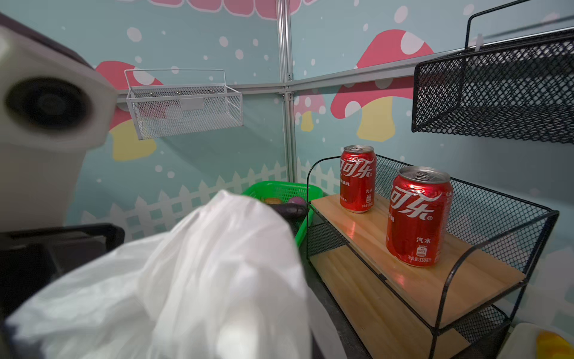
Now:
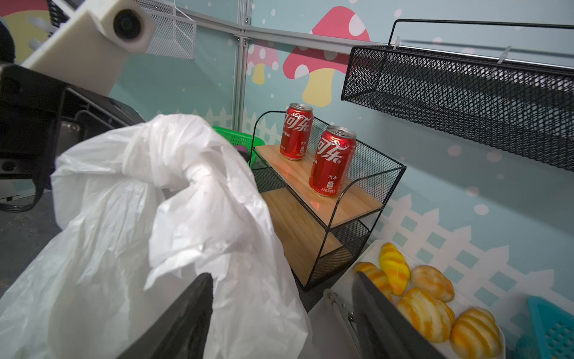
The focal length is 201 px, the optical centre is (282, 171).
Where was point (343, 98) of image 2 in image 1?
[414, 129]
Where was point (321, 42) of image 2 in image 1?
[370, 73]
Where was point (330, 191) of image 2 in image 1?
[424, 260]
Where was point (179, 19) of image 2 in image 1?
[229, 94]
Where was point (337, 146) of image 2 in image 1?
[423, 197]
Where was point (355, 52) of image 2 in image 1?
[420, 71]
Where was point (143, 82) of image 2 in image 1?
[205, 154]
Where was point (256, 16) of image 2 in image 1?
[297, 70]
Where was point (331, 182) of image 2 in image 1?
[422, 247]
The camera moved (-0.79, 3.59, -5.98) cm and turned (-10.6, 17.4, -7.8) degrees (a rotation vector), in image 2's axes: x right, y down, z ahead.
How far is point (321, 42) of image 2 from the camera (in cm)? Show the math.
Match in image 1: (370, 73)
Lens distortion: small, but non-square pixels can throw off triangulation
Estimated depth ≈ 52.3 cm
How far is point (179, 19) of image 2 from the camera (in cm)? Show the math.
Match in image 1: (229, 94)
Lens distortion: small, but non-square pixels can throw off triangulation
Estimated depth ≈ 49.3 cm
